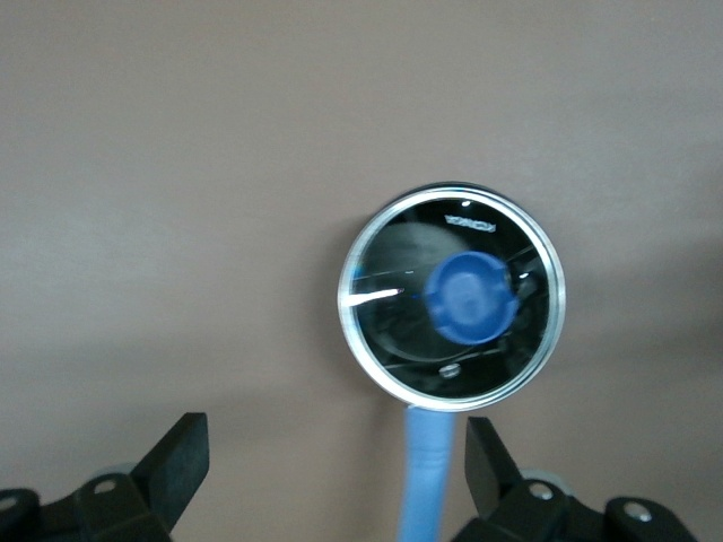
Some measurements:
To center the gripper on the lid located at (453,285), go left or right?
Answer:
right
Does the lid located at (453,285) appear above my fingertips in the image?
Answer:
yes
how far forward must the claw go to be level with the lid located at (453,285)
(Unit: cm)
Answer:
roughly 13.6 cm
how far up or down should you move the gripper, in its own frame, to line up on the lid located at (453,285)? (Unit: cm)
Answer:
up by 4.4 cm
